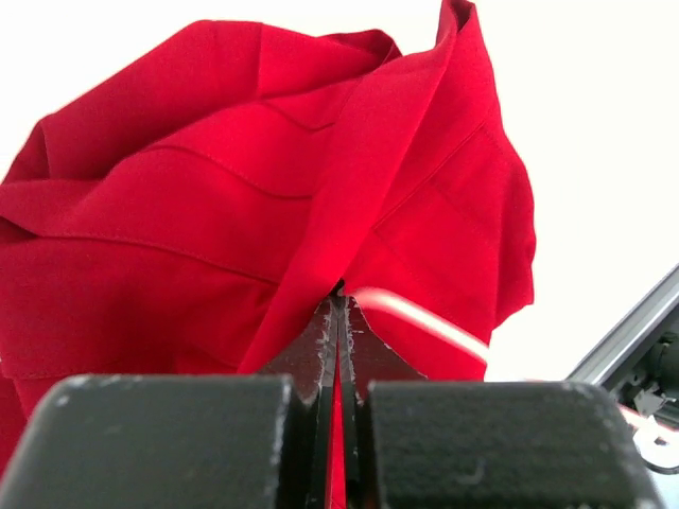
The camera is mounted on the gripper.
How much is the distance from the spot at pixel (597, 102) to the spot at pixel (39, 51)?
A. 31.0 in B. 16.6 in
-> B. 16.6 in
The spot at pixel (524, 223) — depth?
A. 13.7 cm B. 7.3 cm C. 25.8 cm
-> C. 25.8 cm
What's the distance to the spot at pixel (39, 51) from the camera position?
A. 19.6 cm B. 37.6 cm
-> A. 19.6 cm
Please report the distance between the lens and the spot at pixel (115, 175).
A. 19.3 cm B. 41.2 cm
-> A. 19.3 cm
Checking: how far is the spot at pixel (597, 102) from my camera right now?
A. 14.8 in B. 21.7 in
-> A. 14.8 in
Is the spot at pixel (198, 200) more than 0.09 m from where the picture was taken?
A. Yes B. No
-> A. Yes
